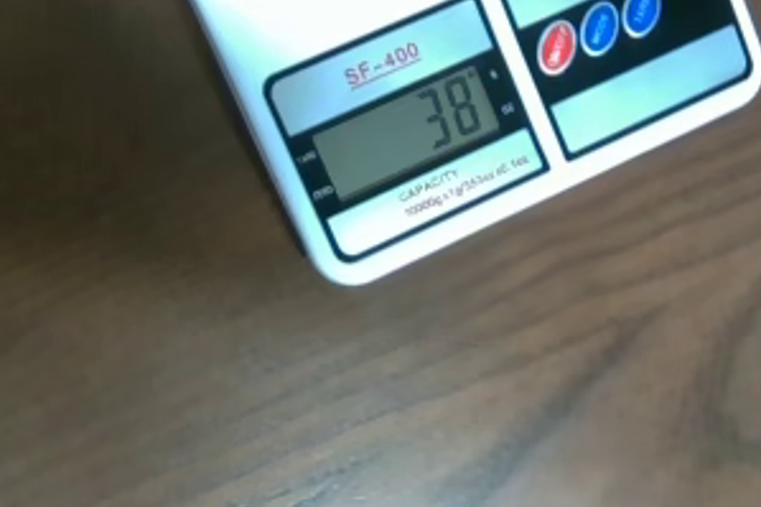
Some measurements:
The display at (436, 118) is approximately 20 mm in width.
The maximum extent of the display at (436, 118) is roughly 51 mm.
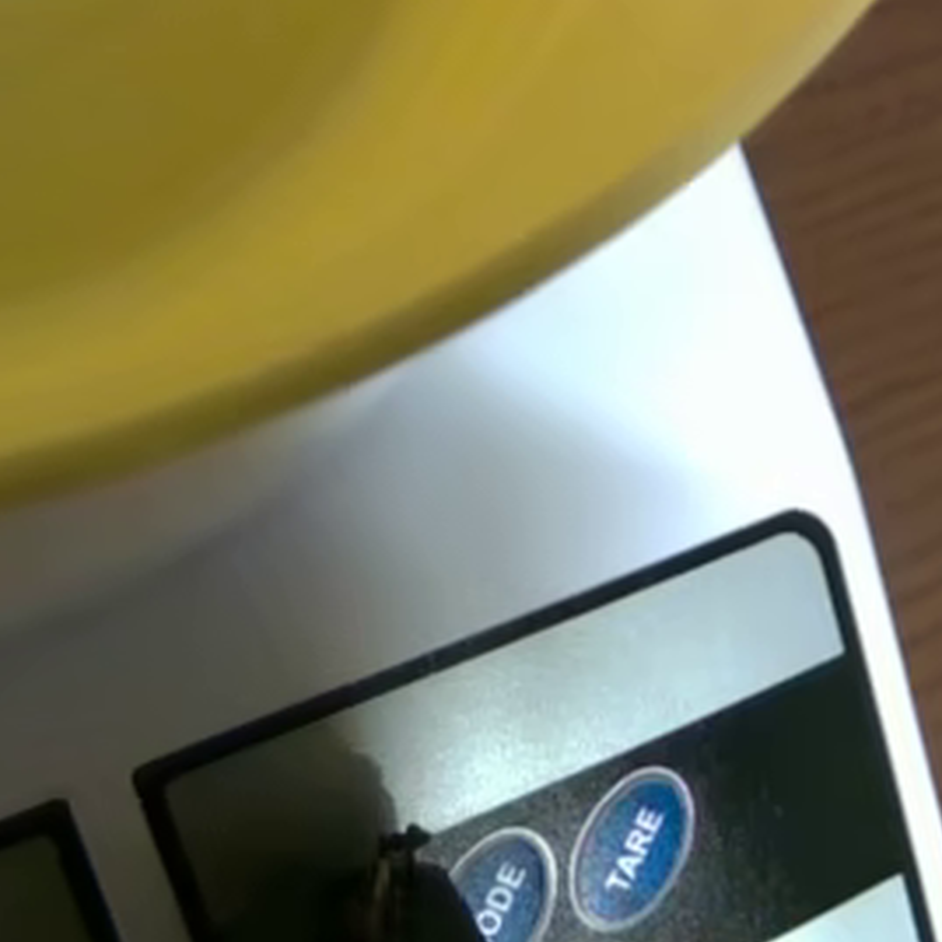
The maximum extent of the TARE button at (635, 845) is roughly 16 mm.
